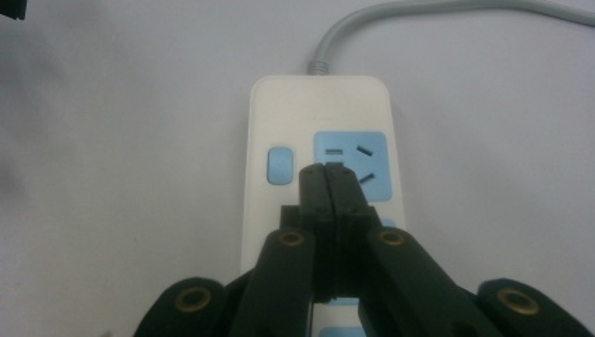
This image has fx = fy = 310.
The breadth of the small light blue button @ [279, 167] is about 1 centimeter.
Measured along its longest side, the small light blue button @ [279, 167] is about 2 centimeters.
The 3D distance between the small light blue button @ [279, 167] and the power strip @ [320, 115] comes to 3 centimeters.
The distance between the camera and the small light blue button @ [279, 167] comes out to 14 centimeters.
